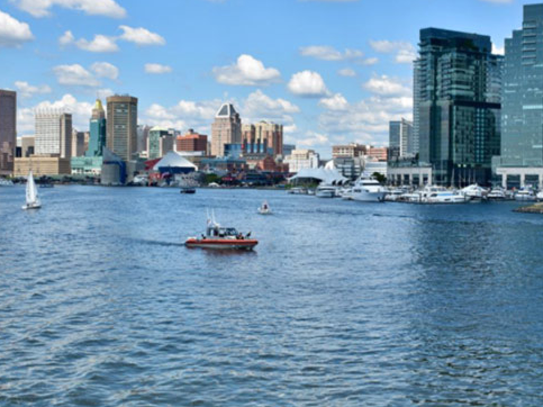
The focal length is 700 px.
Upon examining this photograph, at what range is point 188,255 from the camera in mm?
75829

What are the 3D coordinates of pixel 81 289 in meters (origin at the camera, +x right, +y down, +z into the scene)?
(-14.44, 6.54, 54.00)

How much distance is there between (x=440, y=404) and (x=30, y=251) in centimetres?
6088

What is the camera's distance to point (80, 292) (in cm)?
5253

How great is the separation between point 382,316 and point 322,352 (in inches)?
386

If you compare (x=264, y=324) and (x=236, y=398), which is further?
(x=264, y=324)

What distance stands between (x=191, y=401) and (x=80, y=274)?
3587 cm

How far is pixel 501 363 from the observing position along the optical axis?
111 feet

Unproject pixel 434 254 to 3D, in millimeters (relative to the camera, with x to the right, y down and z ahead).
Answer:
(18603, 5849, 79582)

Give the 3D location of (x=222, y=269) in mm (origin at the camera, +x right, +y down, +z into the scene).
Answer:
(-4544, 6067, 65015)

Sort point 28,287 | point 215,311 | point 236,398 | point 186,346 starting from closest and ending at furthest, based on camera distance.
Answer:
point 236,398 < point 186,346 < point 215,311 < point 28,287

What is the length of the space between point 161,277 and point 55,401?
32.3m

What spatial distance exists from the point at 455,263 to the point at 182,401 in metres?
48.8

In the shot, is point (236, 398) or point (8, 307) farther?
point (8, 307)

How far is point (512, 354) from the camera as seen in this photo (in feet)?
117

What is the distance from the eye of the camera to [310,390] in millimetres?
29401

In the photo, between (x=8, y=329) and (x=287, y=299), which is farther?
(x=287, y=299)

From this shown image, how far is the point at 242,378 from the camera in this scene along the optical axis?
102 feet

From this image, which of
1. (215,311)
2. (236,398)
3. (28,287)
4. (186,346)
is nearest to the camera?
(236,398)

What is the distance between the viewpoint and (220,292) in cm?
5234

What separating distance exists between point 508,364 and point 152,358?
17.2 m

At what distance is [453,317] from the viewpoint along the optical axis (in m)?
44.4

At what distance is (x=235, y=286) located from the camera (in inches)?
2183
